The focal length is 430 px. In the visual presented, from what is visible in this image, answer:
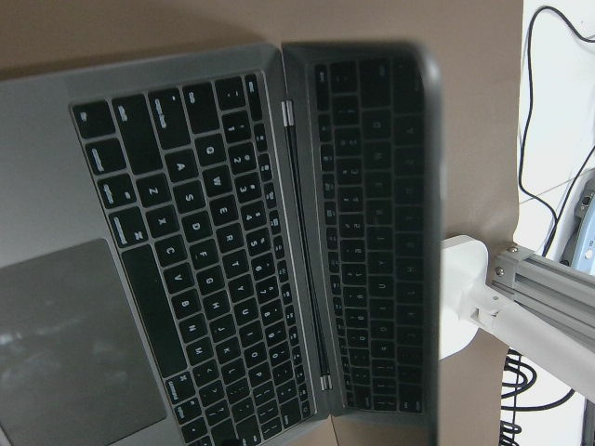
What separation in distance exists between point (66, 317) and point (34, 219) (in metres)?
0.060

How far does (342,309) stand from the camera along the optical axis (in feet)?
1.108

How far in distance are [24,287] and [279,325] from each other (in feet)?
0.540

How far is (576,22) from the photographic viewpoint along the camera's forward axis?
0.557m

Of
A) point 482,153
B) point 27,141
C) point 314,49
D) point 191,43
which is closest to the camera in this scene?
point 27,141

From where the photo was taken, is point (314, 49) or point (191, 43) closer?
point (191, 43)

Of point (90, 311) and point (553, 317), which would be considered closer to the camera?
point (90, 311)

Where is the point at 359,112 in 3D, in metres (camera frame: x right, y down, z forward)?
(0.040, -0.072, 0.276)

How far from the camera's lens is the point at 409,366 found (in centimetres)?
35.5

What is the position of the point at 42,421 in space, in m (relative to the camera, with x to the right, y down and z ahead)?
(-0.153, 0.118, 0.258)

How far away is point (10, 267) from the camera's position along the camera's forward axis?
224mm

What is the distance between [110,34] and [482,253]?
0.347m

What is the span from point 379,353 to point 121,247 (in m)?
0.218

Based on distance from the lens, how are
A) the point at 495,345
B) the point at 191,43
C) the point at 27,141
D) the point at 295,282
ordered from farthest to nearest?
the point at 495,345 → the point at 295,282 → the point at 191,43 → the point at 27,141

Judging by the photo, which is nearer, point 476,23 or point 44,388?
point 44,388

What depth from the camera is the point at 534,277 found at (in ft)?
1.333

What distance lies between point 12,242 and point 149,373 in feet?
0.386

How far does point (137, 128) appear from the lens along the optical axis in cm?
23.2

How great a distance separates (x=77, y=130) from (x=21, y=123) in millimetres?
24

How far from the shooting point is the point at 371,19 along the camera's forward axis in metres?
0.288

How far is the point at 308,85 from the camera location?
0.273 meters

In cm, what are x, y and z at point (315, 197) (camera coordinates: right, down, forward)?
(1.3, -1.9, 30.0)

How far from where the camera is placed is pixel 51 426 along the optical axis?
26.2 centimetres
